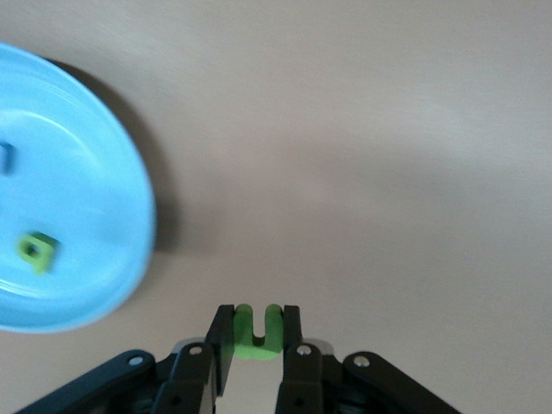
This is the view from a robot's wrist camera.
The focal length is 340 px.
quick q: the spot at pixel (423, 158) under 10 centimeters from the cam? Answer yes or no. No.
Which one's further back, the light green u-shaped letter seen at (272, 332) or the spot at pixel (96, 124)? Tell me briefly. That's the spot at pixel (96, 124).
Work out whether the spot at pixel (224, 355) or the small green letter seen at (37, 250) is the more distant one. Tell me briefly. The small green letter seen at (37, 250) is farther.
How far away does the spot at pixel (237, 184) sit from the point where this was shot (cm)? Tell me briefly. Depth: 24.6 centimeters.
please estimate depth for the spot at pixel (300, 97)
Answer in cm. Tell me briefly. About 22.9 centimeters.
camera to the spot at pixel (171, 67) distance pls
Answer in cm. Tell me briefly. Depth: 22.2 centimeters.
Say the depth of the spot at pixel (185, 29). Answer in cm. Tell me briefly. Depth: 21.6 centimeters.
